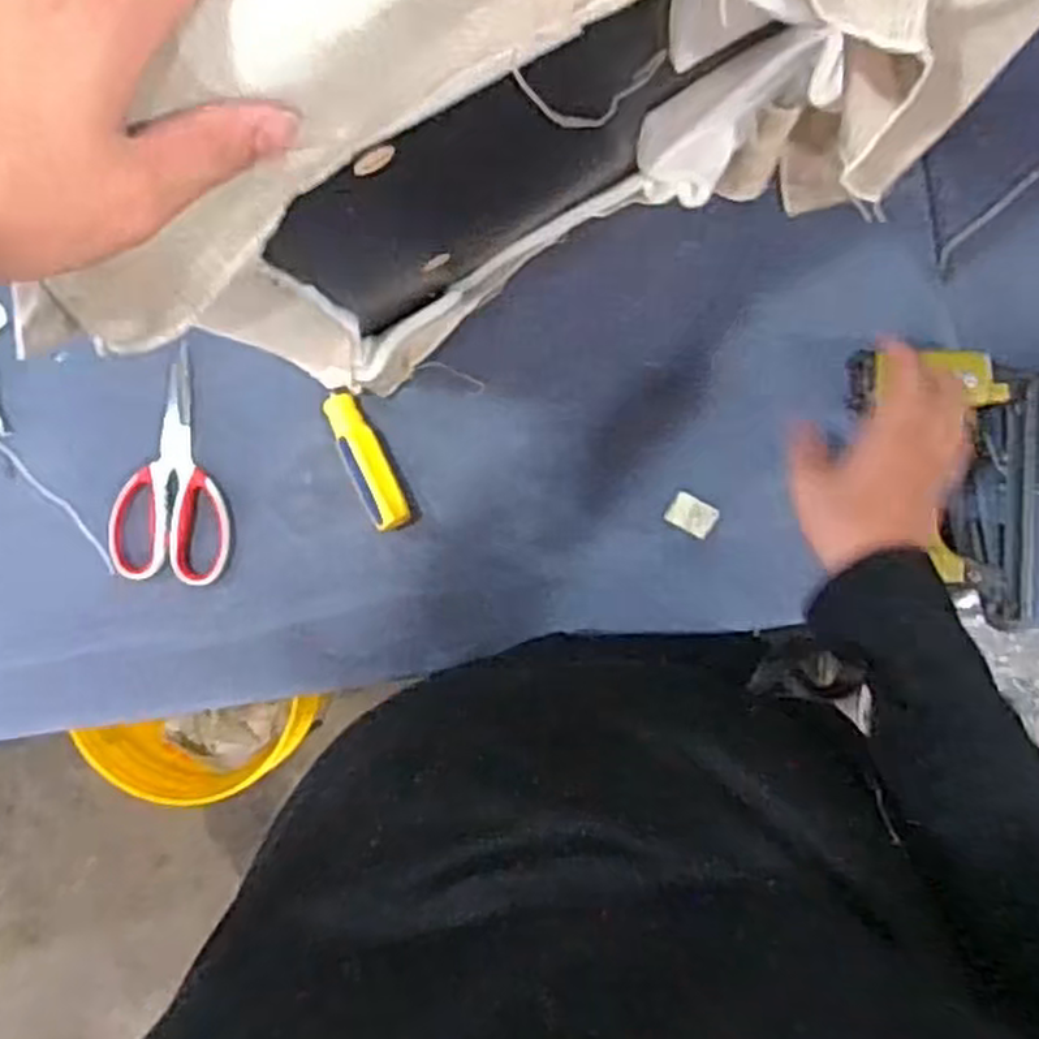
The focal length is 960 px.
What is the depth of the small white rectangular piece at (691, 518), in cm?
74.2
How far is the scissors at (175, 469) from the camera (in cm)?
78.5
